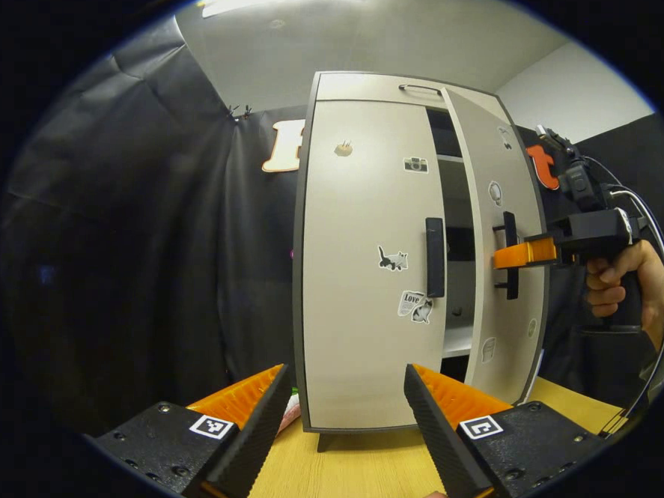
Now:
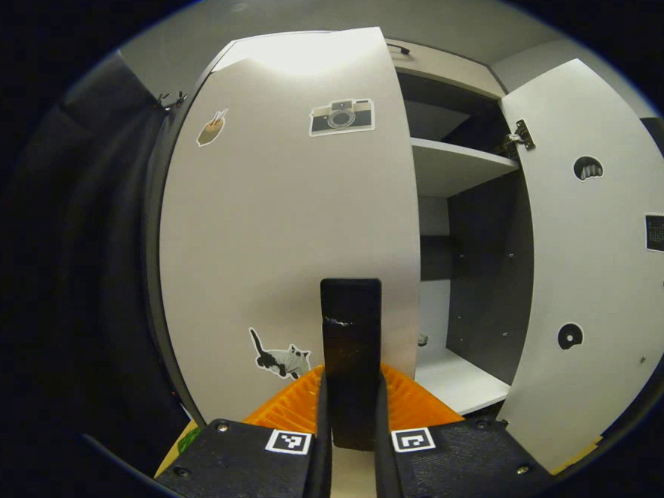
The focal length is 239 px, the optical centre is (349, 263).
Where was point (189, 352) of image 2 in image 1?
[315, 275]
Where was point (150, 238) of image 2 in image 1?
[296, 202]
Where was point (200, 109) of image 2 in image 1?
[321, 132]
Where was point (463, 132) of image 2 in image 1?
hidden
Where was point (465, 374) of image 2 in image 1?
hidden
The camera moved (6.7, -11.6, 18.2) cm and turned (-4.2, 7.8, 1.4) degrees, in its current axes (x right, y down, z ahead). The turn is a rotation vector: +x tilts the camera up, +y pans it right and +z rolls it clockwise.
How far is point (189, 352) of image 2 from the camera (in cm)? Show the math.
Match in image 1: (315, 275)
Lens distortion: too large to triangulate
Estimated depth ≈ 20.5 cm
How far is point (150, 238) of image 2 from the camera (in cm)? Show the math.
Match in image 1: (296, 202)
Lens distortion: too large to triangulate
Estimated depth ≈ 19.1 cm
